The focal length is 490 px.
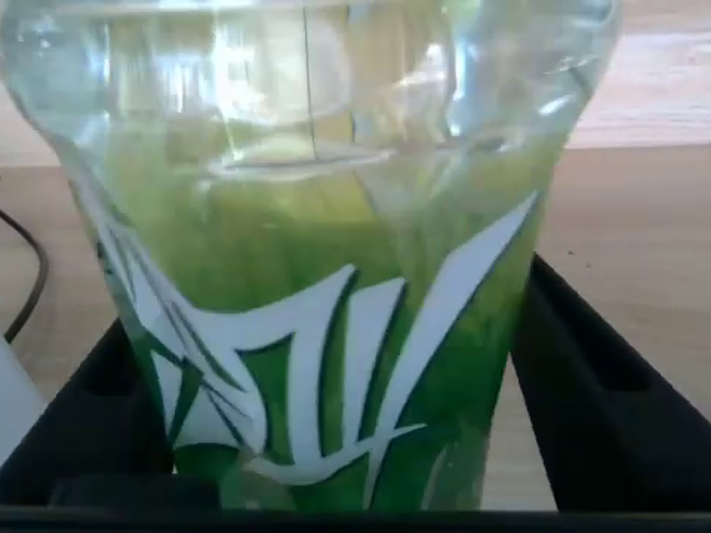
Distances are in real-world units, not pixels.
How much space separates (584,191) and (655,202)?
0.130 ft

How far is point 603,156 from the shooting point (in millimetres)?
371

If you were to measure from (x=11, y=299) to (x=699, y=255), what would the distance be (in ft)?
1.23

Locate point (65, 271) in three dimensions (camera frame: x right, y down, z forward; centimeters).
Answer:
(-17.1, 0.3, 27.2)

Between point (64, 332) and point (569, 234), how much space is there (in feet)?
0.92

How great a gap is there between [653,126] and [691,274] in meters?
0.20

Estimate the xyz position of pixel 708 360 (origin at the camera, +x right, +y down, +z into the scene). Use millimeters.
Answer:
(145, 39, 211)

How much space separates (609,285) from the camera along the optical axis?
249mm

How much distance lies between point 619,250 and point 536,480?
15.5cm

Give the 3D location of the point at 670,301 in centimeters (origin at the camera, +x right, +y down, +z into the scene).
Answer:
(14.7, 1.6, 23.8)

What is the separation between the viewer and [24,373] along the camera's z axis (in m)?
0.17

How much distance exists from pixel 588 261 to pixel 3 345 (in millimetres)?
270

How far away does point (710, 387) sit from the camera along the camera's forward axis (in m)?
0.20

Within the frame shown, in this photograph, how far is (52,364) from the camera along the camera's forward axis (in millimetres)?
220

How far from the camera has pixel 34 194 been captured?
1.194ft

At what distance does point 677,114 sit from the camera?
0.39m

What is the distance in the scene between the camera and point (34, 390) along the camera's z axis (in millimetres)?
175

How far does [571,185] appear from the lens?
1.102ft
